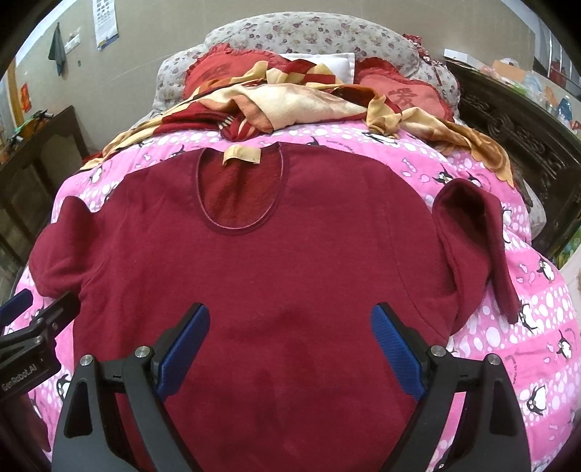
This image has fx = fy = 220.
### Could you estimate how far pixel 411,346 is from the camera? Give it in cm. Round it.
7

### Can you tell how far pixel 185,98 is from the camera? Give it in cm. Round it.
58

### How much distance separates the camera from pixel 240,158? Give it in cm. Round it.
22

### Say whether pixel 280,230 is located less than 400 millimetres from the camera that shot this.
Yes.

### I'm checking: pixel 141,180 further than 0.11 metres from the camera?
Yes.

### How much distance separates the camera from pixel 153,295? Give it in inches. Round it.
7

